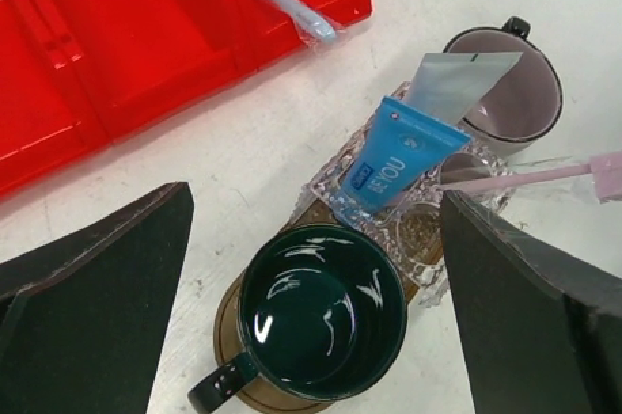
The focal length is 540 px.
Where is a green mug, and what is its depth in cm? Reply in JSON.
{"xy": [321, 297], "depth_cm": 34.1}
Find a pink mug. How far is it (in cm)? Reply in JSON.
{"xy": [519, 110], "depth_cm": 39.8}
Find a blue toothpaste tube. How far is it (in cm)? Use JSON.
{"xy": [408, 141], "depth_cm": 26.8}
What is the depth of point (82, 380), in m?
0.088
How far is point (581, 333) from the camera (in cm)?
6.4
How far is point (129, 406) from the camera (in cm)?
10.8
